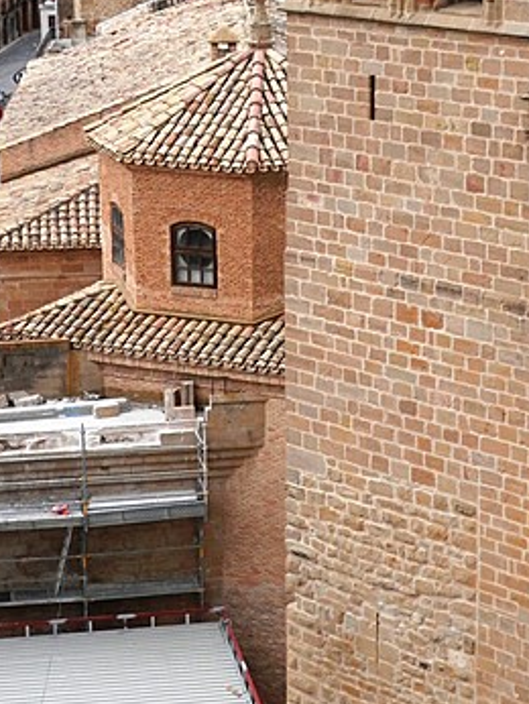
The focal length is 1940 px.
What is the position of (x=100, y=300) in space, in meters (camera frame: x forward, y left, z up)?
(25.58, 2.16, 0.68)

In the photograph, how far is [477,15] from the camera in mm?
14434

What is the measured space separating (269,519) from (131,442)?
1.92 metres

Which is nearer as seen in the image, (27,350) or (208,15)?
(27,350)

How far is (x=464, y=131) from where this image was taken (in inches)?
578

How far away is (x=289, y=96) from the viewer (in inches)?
631

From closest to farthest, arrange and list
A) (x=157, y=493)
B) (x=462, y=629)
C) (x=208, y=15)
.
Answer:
(x=462, y=629) → (x=157, y=493) → (x=208, y=15)

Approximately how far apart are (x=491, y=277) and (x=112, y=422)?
9873 mm

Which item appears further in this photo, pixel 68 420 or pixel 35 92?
pixel 35 92

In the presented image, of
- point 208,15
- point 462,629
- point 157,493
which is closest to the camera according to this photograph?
point 462,629

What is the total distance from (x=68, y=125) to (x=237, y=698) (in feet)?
44.4

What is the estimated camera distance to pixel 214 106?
24257 millimetres

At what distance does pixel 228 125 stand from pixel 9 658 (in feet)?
22.9

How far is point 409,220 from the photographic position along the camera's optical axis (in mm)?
15309

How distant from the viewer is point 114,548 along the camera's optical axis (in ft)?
78.0

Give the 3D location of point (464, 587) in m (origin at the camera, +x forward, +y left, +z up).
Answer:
(15.63, -1.60, -1.88)

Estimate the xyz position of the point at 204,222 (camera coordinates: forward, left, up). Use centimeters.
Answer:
(2398, 74, 160)

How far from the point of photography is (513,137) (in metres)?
14.3

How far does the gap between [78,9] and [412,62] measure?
128ft

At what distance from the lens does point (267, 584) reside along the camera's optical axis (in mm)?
23791

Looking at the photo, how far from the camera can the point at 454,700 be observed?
1589 centimetres

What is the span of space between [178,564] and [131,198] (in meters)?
4.63
